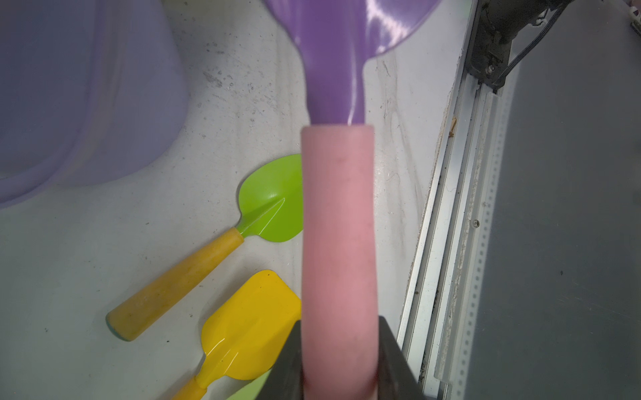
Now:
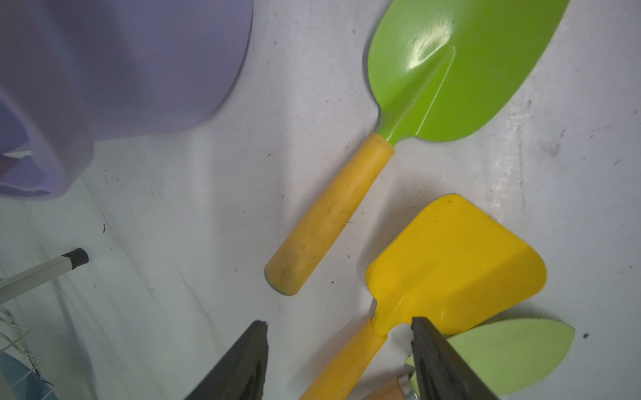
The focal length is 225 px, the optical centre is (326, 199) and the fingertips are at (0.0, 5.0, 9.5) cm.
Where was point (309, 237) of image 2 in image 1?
[165, 287]
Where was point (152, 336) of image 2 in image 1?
out of view
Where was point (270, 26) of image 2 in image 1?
[184, 149]
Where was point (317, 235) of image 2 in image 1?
[173, 286]
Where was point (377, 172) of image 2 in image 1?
[230, 251]
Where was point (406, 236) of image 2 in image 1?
[239, 297]
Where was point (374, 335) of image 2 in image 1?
[196, 387]
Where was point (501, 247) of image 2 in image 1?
[293, 306]
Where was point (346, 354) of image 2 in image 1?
out of view
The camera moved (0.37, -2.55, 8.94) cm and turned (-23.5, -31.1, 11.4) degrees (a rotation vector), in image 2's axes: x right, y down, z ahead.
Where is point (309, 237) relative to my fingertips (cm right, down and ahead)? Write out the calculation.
In image 1: (165, 287)
Lens distortion: small, but non-square pixels can throw off triangulation
Depth by eye ≈ 12.4 cm
Right of the camera = (x - centre x) * depth / focal length = (309 - 326) * 12.4 / 225 = -0.9 cm
Down from the camera = (y - centre y) * depth / focal length = (237 - 199) * 12.4 / 225 = 2.1 cm
Offset = (right, down, depth) - fingertips = (-0.9, 2.1, 12.4) - (0.0, 5.0, 9.5) = (-0.9, -2.9, 2.9) cm
Between the fingers? no
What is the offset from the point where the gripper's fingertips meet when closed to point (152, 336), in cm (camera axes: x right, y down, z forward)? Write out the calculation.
In image 1: out of view, so can't triangulate
Depth by eye ≈ 22.7 cm
Right of the camera ≈ -17.7 cm
Down from the camera ≈ 13.1 cm
Offset = (right, down, depth) - fingertips = (-17.7, 13.1, 22.7) - (0.0, 5.0, 9.5) = (-17.7, 8.1, 13.2) cm
Between the fingers? no
